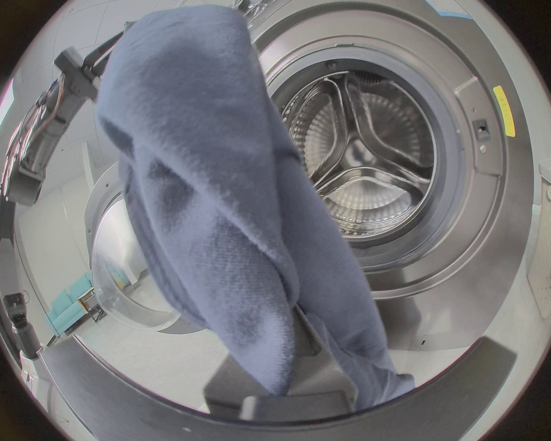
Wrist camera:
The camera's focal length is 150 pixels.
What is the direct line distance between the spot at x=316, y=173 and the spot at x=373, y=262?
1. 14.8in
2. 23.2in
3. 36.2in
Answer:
1.
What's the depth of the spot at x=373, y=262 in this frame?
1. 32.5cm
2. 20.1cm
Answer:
2.
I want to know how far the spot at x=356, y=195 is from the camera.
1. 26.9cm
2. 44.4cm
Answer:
2.
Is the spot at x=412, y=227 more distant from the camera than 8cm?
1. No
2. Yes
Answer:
2.
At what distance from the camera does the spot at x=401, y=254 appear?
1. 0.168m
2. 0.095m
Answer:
1.
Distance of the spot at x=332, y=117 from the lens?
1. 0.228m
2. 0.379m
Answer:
2.
